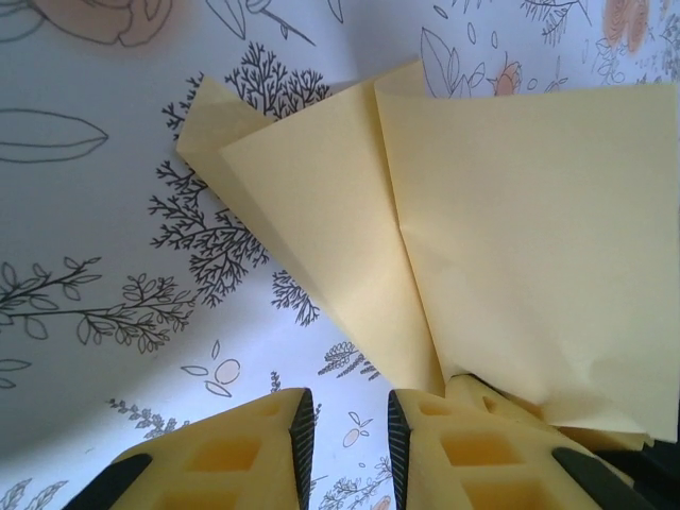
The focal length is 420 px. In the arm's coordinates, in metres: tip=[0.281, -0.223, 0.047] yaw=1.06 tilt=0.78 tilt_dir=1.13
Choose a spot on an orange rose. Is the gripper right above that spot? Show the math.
Orange rose: pixel (107, 21)
Going straight down, the gripper lands at: (267, 347)
Offset right in the image ≈ -0.025 m
Offset up in the image ≈ 0.079 m
Image right, in the arm's axes = (cos(yaw), sin(yaw)) = (cos(1.06), sin(1.06)) = (0.489, 0.872)
Image up, in the arm's axes = (-sin(yaw), cos(yaw)) = (-0.872, 0.489)
Move = offset right × image right + offset up × image up = -0.025 × (0.489, 0.872) + 0.079 × (-0.872, 0.489) = (-0.081, 0.017) m
New position = tip + move = (0.281, -0.223) + (-0.081, 0.017) = (0.200, -0.206) m
Length of the move = √((-0.081)² + 0.017²) = 0.083 m
Lined up (within 0.02 m)? 0.083 ≥ 0.02, so no
